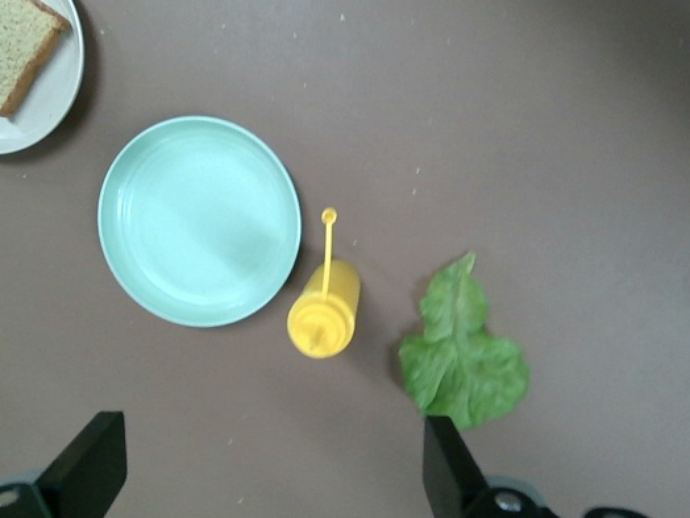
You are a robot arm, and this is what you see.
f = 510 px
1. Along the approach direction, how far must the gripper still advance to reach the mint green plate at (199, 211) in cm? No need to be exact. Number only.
34
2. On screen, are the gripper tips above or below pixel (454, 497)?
above
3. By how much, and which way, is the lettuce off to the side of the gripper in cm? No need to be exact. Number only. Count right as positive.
16
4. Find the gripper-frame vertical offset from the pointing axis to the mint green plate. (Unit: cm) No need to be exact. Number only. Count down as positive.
-5
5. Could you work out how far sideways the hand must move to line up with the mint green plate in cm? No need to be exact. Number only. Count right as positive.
-10
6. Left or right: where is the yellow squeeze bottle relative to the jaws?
right
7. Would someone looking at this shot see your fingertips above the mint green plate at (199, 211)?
no
